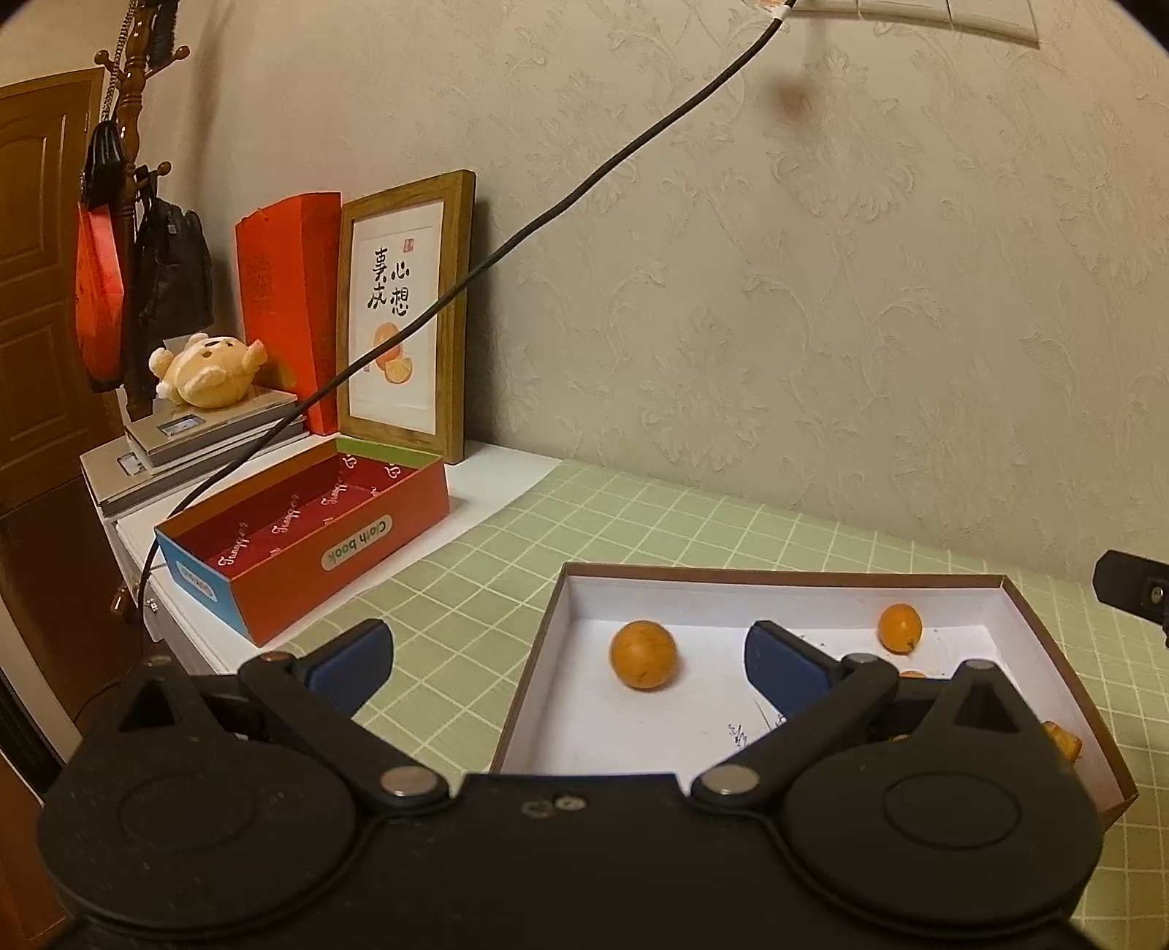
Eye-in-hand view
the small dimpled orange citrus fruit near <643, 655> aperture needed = 0.04 meters
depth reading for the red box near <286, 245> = 0.65 meters
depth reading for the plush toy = 0.65 meters
